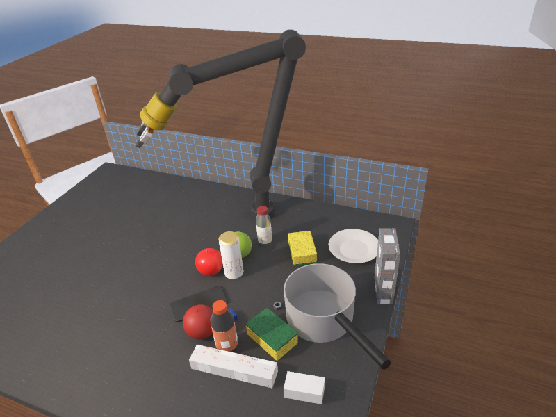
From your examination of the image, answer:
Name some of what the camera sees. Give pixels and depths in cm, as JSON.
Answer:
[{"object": "bottle", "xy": [224, 327], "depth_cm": 97.9}, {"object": "box", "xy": [234, 365], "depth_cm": 97.8}, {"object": "pot", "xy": [322, 299], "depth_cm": 115.4}, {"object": "plate", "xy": [354, 245], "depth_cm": 131.3}]

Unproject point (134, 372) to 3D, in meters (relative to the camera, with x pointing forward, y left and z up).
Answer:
(1.017, 0.326, -0.373)

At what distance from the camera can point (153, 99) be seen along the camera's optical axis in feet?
3.791

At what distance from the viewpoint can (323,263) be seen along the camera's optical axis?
1.268 meters

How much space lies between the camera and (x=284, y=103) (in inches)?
48.35

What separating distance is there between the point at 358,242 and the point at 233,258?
383mm

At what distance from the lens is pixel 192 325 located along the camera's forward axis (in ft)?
3.405

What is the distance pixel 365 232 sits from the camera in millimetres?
1335

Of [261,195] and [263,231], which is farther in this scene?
[261,195]

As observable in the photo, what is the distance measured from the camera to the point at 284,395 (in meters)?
0.945

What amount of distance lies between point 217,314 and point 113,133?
3.578ft

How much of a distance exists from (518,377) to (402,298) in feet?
1.711

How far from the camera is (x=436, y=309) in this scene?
1959mm

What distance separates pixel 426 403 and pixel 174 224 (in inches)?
43.48

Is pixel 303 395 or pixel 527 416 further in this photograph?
pixel 527 416

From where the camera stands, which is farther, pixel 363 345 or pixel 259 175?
pixel 259 175

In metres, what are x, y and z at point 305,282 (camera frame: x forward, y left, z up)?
(1.157, -0.071, -0.191)

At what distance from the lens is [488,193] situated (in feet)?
8.580
